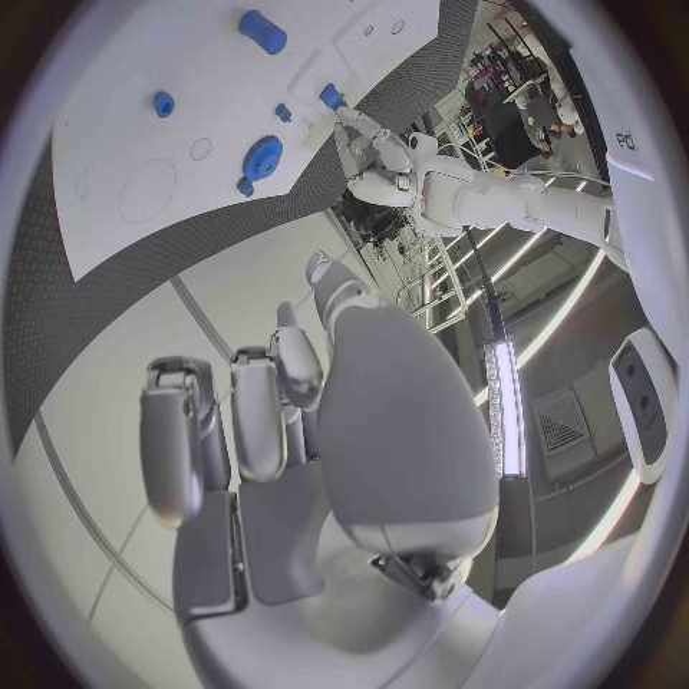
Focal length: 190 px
farther from lens, point <238, 151> or point <329, 243> = point <329, 243>
depth at point <241, 165> = 8 inches
est. distance point <303, 134> to point <488, 359> = 29 inches
point <488, 359> camera range = 22 inches
